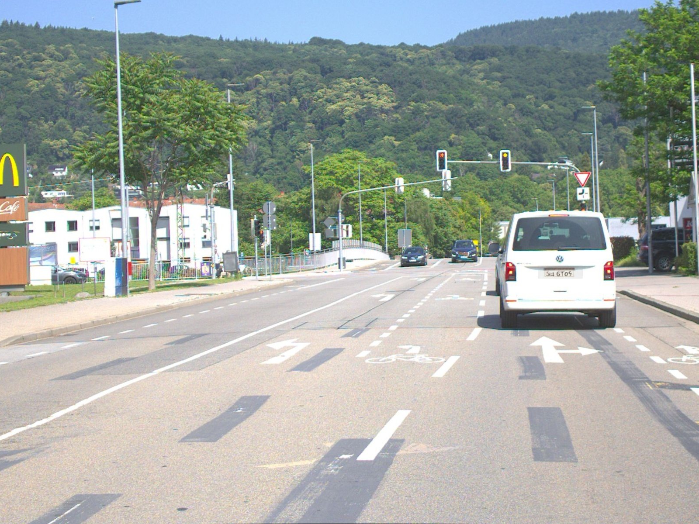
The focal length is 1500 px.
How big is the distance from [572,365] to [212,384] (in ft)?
14.3

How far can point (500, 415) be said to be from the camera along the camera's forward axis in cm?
1275

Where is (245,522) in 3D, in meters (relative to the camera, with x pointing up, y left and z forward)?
(-1.37, 0.55, 7.93)

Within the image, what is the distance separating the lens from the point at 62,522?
8.09m

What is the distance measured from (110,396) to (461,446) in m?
5.40

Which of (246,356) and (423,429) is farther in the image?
(246,356)

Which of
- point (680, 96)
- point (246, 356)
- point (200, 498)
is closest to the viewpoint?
point (200, 498)

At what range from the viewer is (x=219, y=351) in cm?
2051

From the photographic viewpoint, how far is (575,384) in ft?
49.7

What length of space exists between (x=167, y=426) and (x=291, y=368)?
499 centimetres

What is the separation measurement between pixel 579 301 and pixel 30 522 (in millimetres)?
16717

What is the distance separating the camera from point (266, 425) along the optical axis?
12.1 meters

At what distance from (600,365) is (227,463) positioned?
26.4 feet

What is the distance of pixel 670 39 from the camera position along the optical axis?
53.7 m

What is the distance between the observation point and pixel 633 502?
28.0 ft

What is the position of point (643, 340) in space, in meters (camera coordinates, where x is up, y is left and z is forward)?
(-1.08, -4.10, 20.94)

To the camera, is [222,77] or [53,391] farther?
[222,77]

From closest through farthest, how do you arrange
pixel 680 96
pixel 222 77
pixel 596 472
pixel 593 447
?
pixel 596 472, pixel 593 447, pixel 680 96, pixel 222 77

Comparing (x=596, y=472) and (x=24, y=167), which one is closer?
(x=596, y=472)

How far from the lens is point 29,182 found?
4440 centimetres

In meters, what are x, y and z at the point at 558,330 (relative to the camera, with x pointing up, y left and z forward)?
(-1.07, -3.27, 23.47)

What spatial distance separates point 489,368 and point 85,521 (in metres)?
9.35

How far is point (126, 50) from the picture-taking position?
54.5 m
